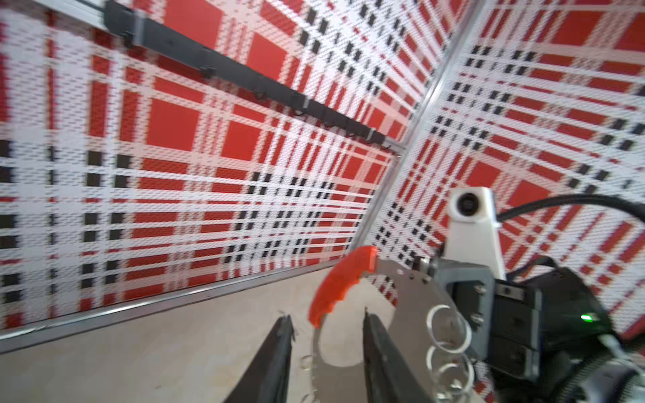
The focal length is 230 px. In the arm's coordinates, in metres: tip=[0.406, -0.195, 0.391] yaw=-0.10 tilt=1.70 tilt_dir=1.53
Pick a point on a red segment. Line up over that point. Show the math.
Red segment: pixel (267, 55)
Going straight down, the gripper lands: below the picture
Gap right in the picture ≈ -0.158 m
Gap up in the picture ≈ 0.375 m
Picture right, in the arm's axes = (cos(yaw), sin(yaw)) = (cos(-0.10), sin(-0.10)) = (0.995, -0.100)
Picture up, in the arm's axes = (-sin(yaw), cos(yaw)) = (0.100, 0.995)
Move = gap right · picture right + gap up · picture up = -0.158 · (0.995, -0.100) + 0.375 · (0.100, 0.995) = (-0.120, 0.389) m
Target = tip + move = (0.406, -0.195) + (-0.120, 0.389) = (0.286, 0.194) m
Length of the move = √((-0.120)² + 0.389²) = 0.407 m
Lined up before moving (within 0.02 m)? 0.407 ≥ 0.02, so no
